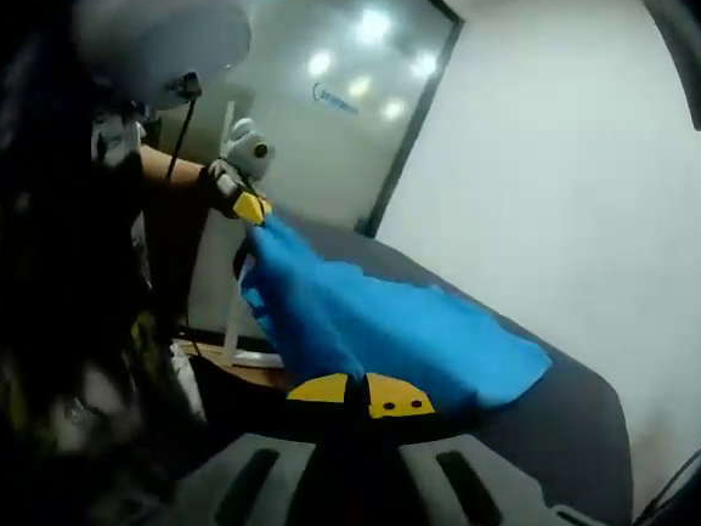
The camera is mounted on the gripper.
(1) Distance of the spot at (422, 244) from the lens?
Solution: That's 41.2 in.
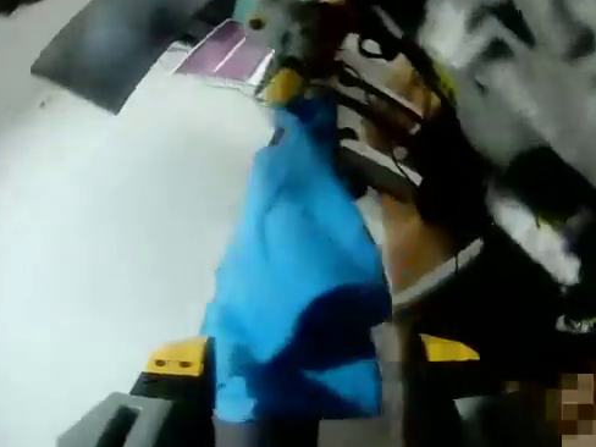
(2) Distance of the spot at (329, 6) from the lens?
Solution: That's 10.7 in.
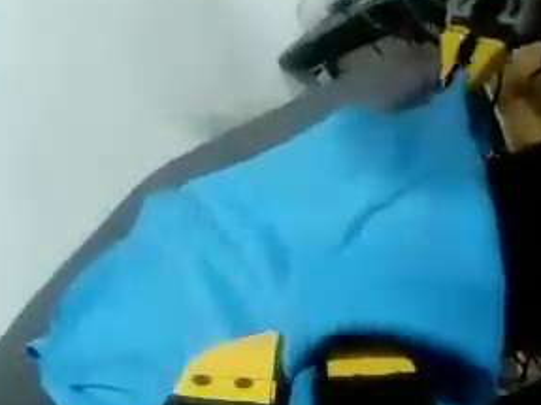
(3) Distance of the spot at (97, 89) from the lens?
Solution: That's 33.1 in.
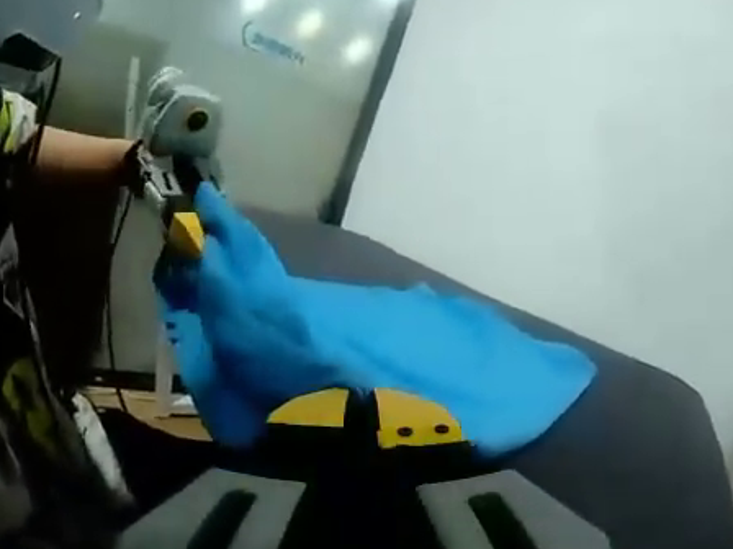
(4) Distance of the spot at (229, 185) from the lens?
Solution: That's 41.3 in.
